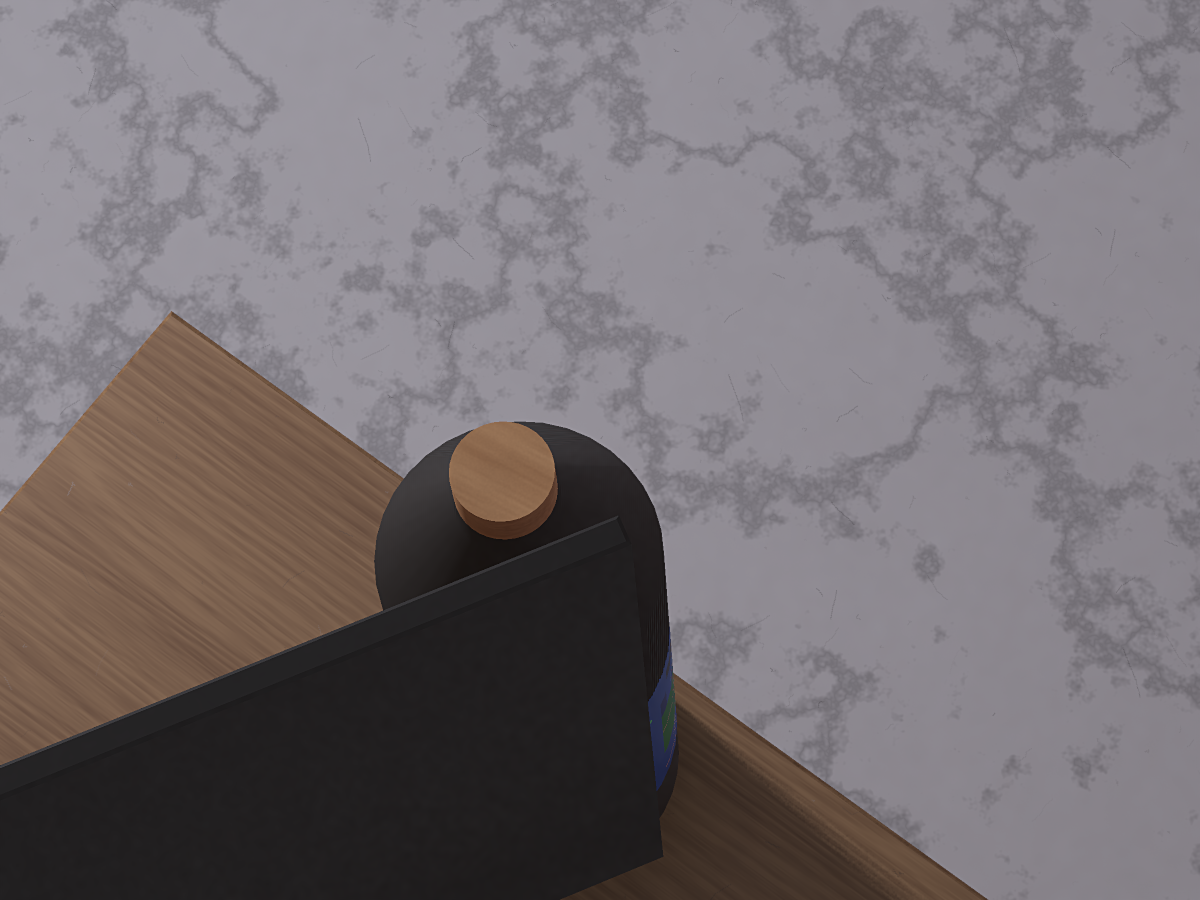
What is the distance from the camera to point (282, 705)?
0.847 meters

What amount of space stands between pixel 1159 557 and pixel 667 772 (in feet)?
3.397

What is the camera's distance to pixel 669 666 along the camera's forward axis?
3.820 feet

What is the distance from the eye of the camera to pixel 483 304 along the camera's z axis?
7.589 feet

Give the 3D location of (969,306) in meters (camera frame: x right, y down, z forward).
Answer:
(0.238, -0.093, 2.299)

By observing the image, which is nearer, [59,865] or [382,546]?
[59,865]

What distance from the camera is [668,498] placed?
2.263m

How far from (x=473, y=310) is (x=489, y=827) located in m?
1.304

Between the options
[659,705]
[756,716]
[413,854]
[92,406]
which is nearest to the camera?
[413,854]

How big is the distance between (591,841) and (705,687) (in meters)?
1.135

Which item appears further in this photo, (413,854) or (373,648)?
(413,854)

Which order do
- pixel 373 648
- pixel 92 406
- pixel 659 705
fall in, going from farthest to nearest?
pixel 92 406
pixel 659 705
pixel 373 648

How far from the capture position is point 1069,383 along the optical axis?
89.70 inches

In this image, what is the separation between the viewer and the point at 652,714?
116.2 centimetres

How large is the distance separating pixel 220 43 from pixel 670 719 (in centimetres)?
125.8

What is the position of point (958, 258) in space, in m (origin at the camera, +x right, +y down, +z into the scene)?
(0.232, -0.124, 2.311)

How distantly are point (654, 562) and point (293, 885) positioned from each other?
15.5 centimetres

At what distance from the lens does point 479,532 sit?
1016 mm

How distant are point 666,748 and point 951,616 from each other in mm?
1021

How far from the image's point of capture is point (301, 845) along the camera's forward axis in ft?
3.160

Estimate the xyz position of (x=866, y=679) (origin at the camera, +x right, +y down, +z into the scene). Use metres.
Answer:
(0.166, 0.143, 2.217)

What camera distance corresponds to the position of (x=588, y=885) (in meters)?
1.137
